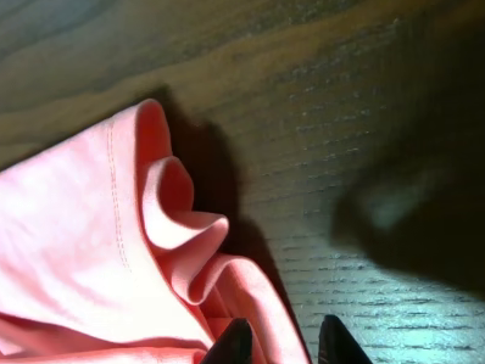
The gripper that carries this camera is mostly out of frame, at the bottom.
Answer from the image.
How big is the sideways gap from the hand to the pink fabric at (73, 291), and which way, in cm? -> 8.5 cm left
Still short of the pink fabric at (73, 291) after the jaws advance 4 cm straight ahead? (yes/no) -> Yes
